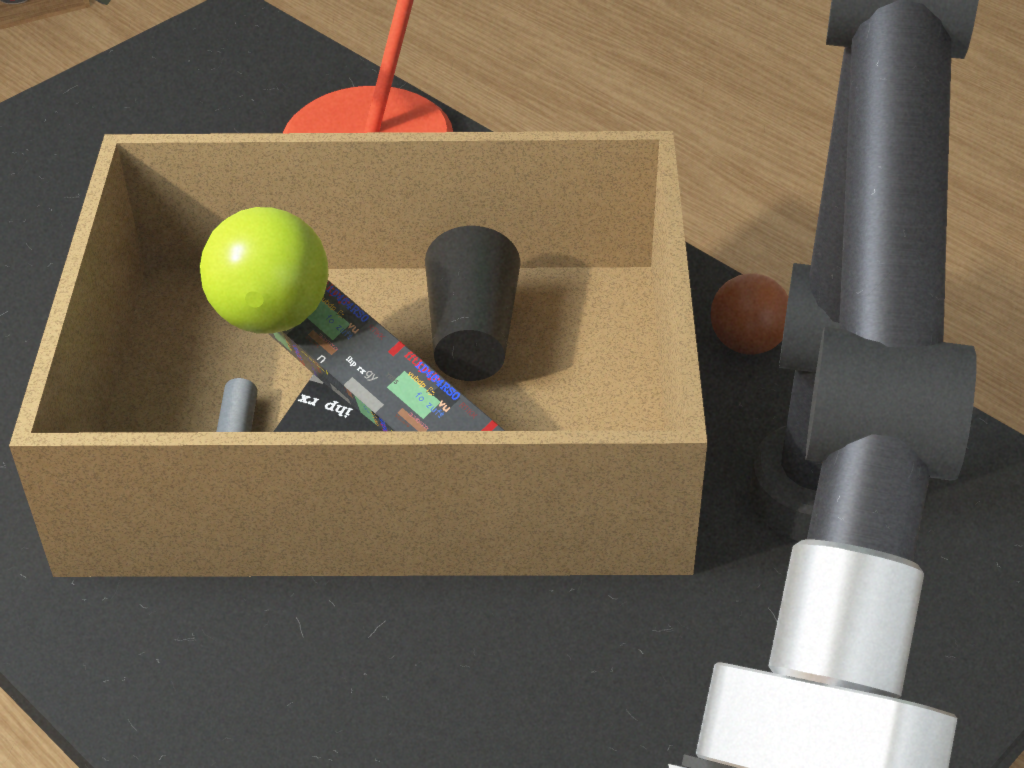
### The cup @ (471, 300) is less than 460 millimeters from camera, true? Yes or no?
no

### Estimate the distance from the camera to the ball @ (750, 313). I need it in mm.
1113 millimeters

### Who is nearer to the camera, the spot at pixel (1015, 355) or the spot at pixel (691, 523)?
the spot at pixel (691, 523)

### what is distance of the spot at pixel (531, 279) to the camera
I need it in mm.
1208 millimeters

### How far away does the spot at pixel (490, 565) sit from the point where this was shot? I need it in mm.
1008 millimeters

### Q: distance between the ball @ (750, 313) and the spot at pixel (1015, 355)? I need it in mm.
1238 millimeters

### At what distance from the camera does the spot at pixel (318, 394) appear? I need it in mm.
1084 millimeters

